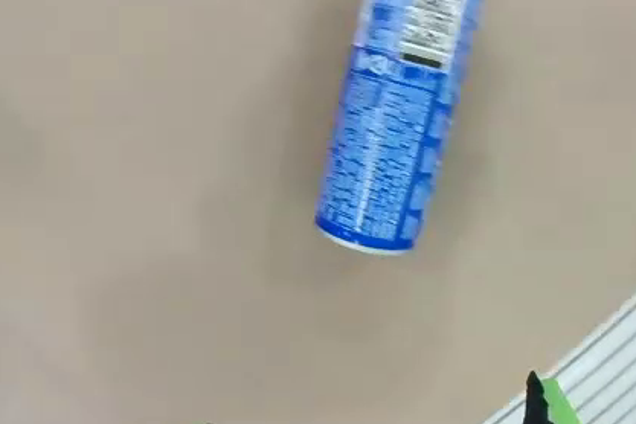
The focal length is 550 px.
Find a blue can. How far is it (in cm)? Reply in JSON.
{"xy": [418, 17], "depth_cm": 21.7}
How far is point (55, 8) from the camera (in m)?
0.23
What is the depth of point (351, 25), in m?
0.26
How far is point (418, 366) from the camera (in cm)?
34.1
